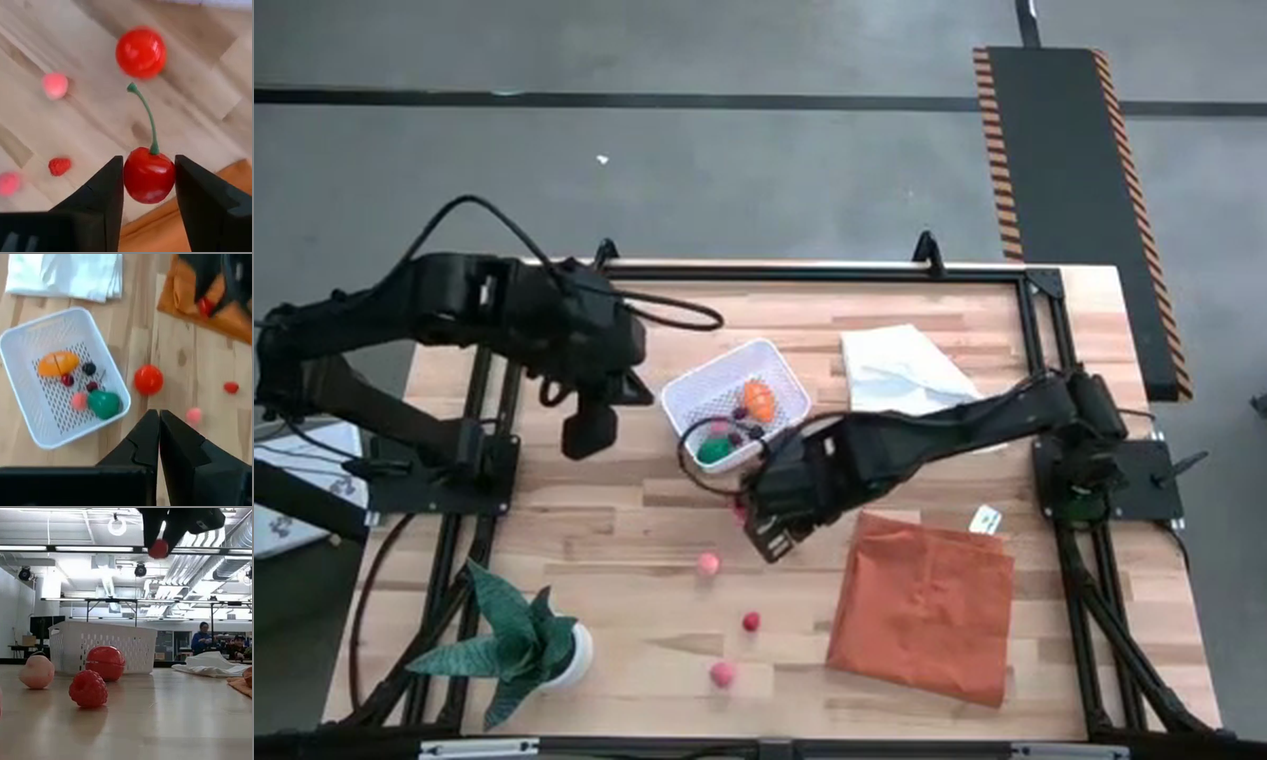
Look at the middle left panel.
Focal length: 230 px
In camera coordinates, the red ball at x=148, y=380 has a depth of 404mm.
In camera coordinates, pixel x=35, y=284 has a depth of 473mm.
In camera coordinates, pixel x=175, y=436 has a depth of 76mm.
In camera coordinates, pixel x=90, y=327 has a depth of 408mm.
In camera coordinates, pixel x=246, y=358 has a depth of 470mm.
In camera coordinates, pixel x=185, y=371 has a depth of 452mm.
